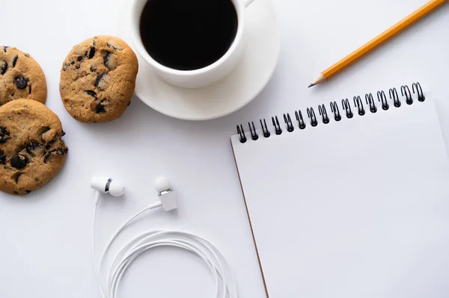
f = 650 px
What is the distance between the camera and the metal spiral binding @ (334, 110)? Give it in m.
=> I'd estimate 0.454 meters.
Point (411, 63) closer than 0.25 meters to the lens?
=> no
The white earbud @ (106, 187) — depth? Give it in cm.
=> Depth: 45.1 centimeters.
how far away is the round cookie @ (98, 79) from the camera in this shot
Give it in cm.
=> Roughly 43.5 centimeters.
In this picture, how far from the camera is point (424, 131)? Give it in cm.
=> 44.8 centimeters or so.
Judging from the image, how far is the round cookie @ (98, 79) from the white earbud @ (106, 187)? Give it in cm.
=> approx 7.4 centimeters
